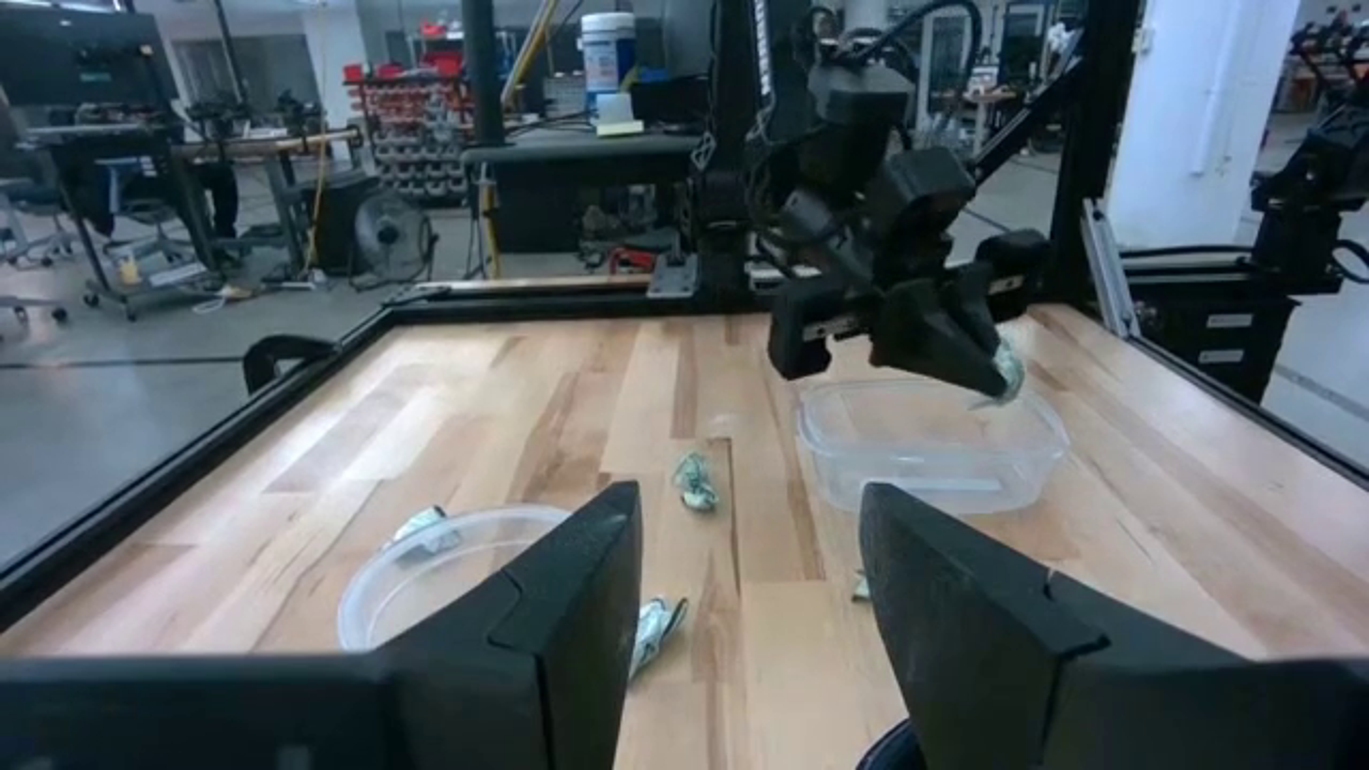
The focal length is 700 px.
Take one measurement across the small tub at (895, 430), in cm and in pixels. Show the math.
Actual span ≈ 15.6 cm
Edge pixels: (802, 441), (1065, 451)
Apparent span = √((1065 − 802)² + (451 − 441)²) = 263 px
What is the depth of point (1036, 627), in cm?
6.3
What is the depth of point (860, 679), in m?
0.29
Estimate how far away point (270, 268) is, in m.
3.40
